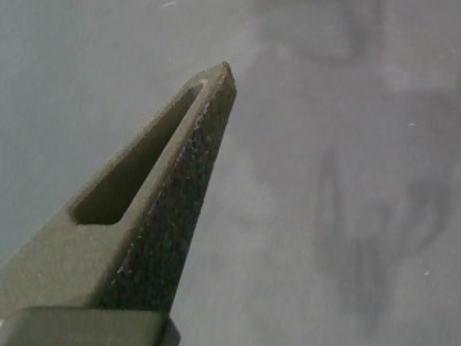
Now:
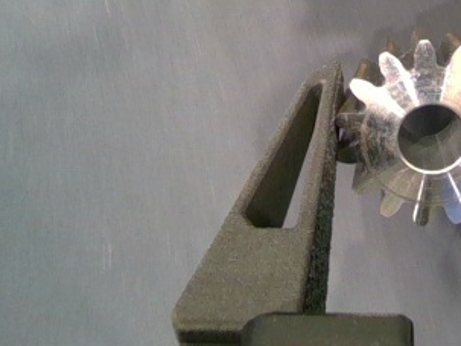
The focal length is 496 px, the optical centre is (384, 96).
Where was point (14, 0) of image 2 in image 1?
out of view
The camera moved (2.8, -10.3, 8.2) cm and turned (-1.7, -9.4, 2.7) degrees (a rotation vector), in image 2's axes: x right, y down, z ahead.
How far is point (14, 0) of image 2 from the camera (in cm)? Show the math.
Same point in image 1: out of view, so can't triangulate
Depth ≈ 14.6 cm
